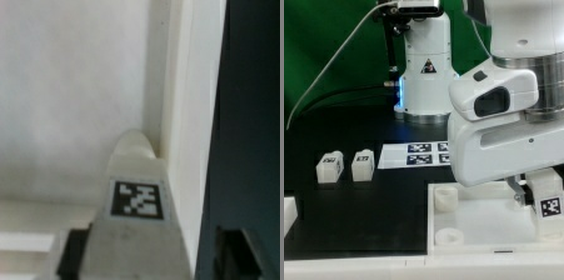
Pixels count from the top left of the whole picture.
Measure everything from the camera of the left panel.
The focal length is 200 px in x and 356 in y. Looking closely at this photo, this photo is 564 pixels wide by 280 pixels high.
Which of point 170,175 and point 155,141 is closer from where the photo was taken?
point 170,175

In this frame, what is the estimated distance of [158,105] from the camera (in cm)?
15.0

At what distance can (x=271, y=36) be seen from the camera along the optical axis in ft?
0.53

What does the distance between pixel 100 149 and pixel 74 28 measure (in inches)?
2.00

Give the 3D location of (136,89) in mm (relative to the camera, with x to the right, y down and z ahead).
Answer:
(-4, -20, 146)

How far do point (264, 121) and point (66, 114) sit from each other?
16.1cm

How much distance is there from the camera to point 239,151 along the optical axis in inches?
6.68

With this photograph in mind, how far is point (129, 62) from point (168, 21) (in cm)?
3.3

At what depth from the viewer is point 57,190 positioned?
147 mm

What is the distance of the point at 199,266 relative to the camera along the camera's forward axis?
0.585ft

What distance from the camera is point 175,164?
0.13 m

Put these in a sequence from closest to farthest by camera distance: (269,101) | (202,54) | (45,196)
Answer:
(202,54)
(45,196)
(269,101)

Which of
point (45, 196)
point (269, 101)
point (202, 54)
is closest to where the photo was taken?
point (202, 54)

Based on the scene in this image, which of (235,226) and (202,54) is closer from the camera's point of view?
(202,54)

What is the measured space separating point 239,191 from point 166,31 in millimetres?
103

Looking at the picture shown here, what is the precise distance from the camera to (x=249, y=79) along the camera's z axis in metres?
0.16

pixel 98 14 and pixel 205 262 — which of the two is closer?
pixel 98 14

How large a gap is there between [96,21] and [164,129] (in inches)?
2.47

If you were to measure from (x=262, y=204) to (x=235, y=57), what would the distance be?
0.270 feet

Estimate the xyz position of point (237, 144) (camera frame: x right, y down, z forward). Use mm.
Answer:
(82, 3, 169)

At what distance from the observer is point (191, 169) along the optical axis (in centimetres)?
13.1

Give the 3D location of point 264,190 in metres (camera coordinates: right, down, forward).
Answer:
(0.111, 0.027, 0.180)

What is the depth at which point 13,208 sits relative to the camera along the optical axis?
13.7 cm
